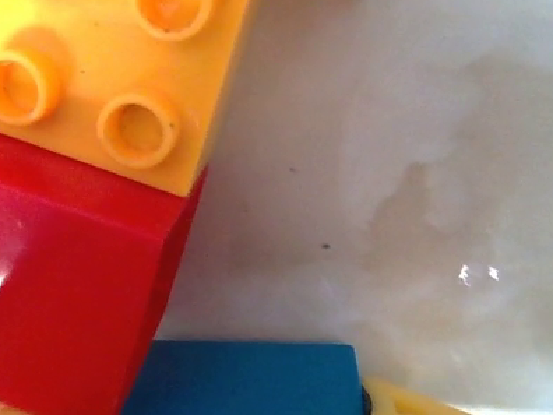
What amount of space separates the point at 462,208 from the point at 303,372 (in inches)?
1.41

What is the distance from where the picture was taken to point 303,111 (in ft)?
0.28

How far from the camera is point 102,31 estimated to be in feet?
0.21

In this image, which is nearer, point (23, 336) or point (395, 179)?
point (23, 336)

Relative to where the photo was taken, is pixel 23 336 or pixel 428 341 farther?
pixel 428 341

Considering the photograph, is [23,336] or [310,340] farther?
[310,340]

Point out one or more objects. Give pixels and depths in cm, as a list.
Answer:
- red lego (4, 260): 6.2 cm

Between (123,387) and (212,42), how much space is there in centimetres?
4.4

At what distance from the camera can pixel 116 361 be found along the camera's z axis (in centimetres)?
6.7

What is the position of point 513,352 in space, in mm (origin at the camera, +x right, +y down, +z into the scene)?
(40, 25, 99)

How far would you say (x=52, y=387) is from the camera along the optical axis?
68mm

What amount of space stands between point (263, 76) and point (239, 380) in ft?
0.15

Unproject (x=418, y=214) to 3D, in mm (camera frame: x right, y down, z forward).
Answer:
(22, 1, 91)

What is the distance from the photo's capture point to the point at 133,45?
6.3 cm

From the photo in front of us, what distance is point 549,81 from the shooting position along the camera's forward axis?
8.2cm

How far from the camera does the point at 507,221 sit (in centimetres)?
9.0

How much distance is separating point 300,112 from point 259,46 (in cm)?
1.2

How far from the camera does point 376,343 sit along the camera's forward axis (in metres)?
0.10
